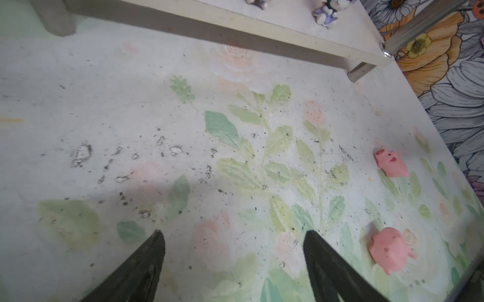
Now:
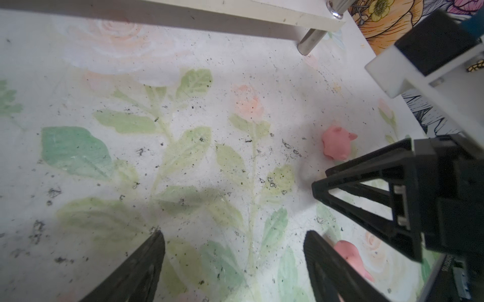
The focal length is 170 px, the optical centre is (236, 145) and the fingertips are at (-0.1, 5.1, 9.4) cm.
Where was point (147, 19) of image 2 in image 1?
[250, 46]
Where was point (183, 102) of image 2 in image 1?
[274, 106]
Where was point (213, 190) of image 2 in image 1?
[296, 171]
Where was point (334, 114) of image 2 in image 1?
[377, 132]
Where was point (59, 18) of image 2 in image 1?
[205, 43]
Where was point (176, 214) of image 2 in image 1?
[276, 180]
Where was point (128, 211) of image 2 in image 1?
[250, 171]
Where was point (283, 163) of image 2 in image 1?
[341, 163]
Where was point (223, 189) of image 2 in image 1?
[302, 171]
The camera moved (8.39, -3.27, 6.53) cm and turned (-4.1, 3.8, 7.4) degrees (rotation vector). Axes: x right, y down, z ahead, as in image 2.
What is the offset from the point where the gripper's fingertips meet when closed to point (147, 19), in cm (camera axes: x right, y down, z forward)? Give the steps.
Match in image 1: (250, 46)
Lens distortion: small
With the camera's turn undone = (250, 46) rotated by (4.1, -3.8, -7.4) degrees = (225, 29)
Disparity in x = 225 − 147 = 78 px
Pixels from centre = 225 − 236 = -11 px
Depth = (focal length × move right − pixels from centre × move ahead) ÷ disparity = (170 × 8.39 − (-11) × 6.53) ÷ 78 = (1426.3 − (-71.83)) ÷ 78 = 1498.13 ÷ 78 = 19.2 cm
Right of the camera ≈ -10.0 cm
Down from the camera ≈ -13.4 cm
From the fingertips = (right, down, depth) − fingertips = (-10.0, -13.4, 19.2) − (-0.1, 5.1, 9.4) = (-9.9, -18.5, 9.8) cm
Would closing now pinch that exact spot? no
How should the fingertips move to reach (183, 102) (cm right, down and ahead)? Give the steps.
Match in image 1: (274, 106)
Lens distortion: small
With the camera's turn undone = (274, 106) rotated by (4.1, -3.8, -7.4) degrees = (257, 90)
Disparity in x = 257 − 183 = 74 px
Pixels from centre = 257 − 236 = 21 px
Depth = (focal length × move right − pixels from centre × move ahead) ÷ disparity = (170 × 8.39 − 21 × 6.53) ÷ 74 = (1426.3 − 137.13) ÷ 74 = 1289.17 ÷ 74 = 17.4 cm
Right of the camera ≈ -5.4 cm
Down from the camera ≈ -4.1 cm
From the fingertips = (right, down, depth) − fingertips = (-5.4, -4.1, 17.4) − (-0.1, 5.1, 9.4) = (-5.3, -9.2, 8.0) cm
Would closing now pinch that exact spot? no
